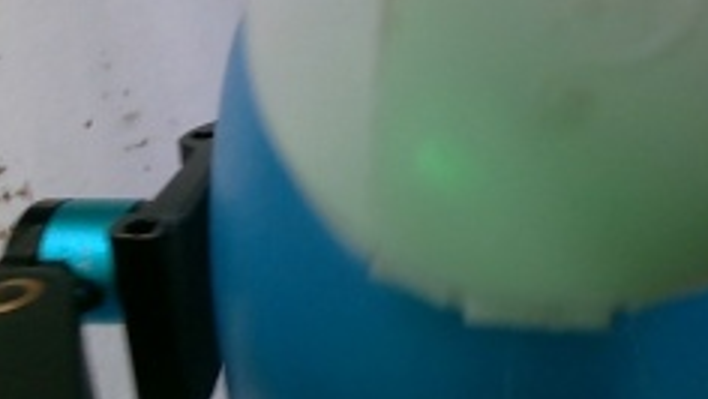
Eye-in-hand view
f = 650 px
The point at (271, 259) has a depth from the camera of 7.5 centimeters.
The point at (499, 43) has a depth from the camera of 5.8 centimeters.
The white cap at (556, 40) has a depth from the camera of 5.8 centimeters.
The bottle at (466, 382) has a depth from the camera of 6.7 centimeters.
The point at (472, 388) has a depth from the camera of 6.7 centimeters.
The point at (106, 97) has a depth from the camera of 23.9 centimeters.
